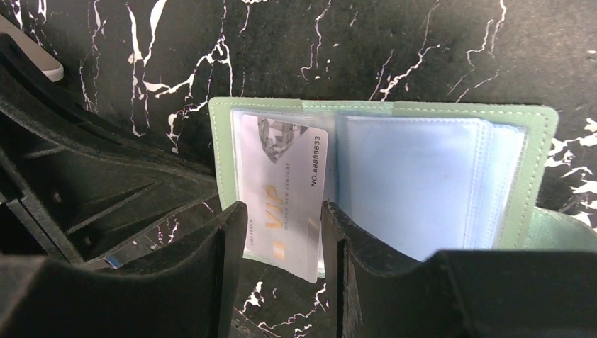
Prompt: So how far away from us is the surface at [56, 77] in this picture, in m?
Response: From the look of it, the surface at [56, 77] is 0.215 metres from the camera.

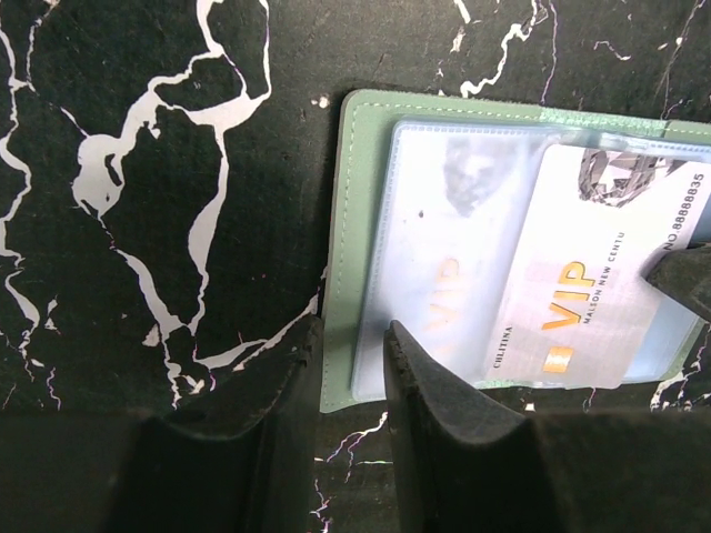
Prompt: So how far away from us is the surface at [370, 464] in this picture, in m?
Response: From the look of it, the surface at [370, 464] is 0.192 metres from the camera.

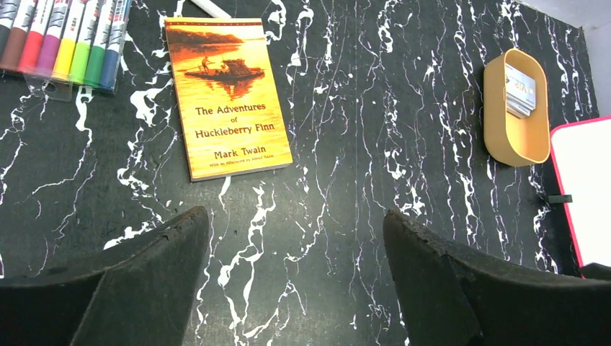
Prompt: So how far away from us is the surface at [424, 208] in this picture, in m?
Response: From the look of it, the surface at [424, 208] is 0.427 metres from the camera.

